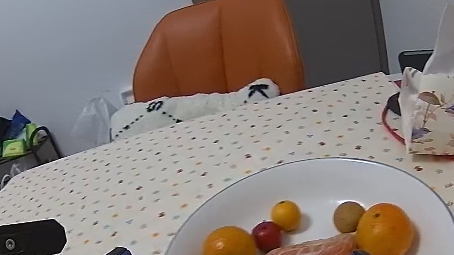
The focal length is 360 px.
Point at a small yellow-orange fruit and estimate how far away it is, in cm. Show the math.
Location: (285, 215)
Endpoints: (275, 205), (299, 226)
Span in pixels = sqrt((299 - 275)^2 + (226 - 205)^2) = 32 px
Real span ≈ 2.6 cm
Distance = focal length * real span / span in pixels = 360 * 2.6 / 32 = 29.2 cm
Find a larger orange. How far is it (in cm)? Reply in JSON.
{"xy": [385, 232], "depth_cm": 22.5}
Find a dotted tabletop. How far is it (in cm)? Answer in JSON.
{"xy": [141, 180], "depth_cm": 46.3}
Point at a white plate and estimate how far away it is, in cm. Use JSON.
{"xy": [399, 180], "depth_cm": 26.7}
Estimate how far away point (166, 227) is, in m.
0.360
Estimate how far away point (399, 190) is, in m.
0.264
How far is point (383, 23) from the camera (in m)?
1.629
